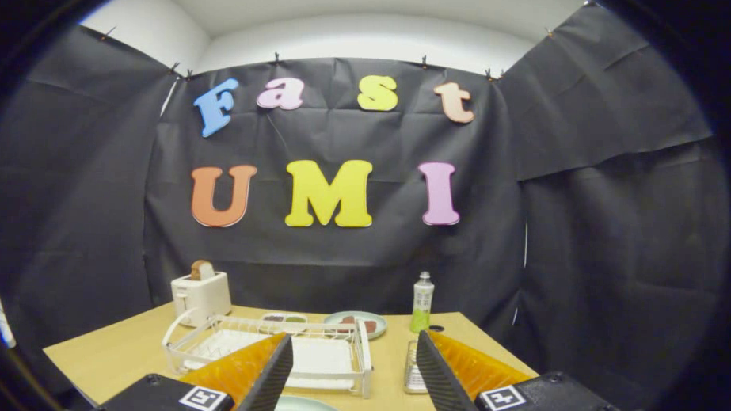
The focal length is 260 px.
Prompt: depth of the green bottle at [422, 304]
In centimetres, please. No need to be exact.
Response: 67

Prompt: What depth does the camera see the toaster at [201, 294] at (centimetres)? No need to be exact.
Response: 56

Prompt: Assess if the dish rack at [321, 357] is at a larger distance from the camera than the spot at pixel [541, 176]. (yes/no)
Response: No.

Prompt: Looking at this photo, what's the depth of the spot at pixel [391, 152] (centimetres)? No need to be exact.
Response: 106

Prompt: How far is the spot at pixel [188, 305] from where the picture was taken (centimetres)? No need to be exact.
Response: 54

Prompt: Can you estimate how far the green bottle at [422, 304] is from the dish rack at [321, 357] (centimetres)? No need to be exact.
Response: 34

